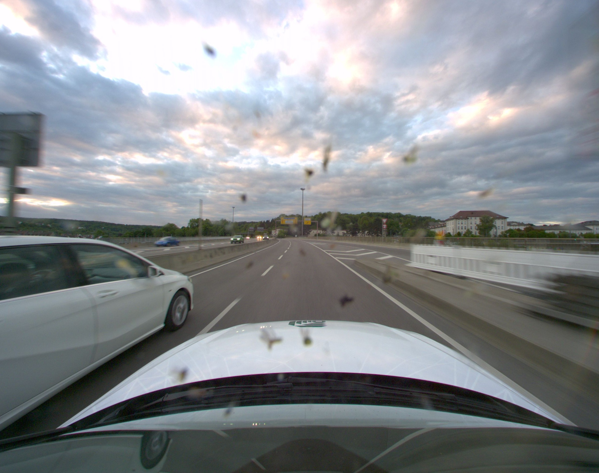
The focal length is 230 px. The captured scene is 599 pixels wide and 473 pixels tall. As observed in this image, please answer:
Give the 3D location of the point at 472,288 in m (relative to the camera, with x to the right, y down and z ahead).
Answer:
(3.84, 1.14, 4.97)

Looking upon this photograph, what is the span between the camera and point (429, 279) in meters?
6.04

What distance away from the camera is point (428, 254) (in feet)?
28.3

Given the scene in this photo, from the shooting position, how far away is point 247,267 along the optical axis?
37.3 ft

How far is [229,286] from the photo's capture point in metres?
7.02

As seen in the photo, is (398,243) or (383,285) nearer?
(383,285)

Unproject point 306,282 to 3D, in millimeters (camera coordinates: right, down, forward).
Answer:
(228, 1488, 7416)

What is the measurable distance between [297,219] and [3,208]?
67.4 meters

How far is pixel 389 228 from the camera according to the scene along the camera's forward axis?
3071 cm

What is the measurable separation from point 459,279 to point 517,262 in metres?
1.43

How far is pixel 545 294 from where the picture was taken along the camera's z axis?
10.2 ft

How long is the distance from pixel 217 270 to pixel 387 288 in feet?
24.8

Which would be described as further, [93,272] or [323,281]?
[323,281]

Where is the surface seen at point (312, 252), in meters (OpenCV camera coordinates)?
(1.10, 1.41, 19.92)

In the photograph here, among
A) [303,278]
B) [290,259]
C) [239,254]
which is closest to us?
[303,278]

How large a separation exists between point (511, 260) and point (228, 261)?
1357 cm

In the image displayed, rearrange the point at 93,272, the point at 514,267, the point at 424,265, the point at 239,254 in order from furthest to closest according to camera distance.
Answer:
the point at 239,254, the point at 424,265, the point at 514,267, the point at 93,272

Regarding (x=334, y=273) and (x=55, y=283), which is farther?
(x=334, y=273)

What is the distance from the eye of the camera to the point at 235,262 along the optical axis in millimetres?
13955

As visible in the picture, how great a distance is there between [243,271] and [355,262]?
18.0ft

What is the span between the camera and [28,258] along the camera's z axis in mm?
1903

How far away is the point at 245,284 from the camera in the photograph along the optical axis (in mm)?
7431

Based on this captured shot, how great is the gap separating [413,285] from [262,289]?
13.2ft
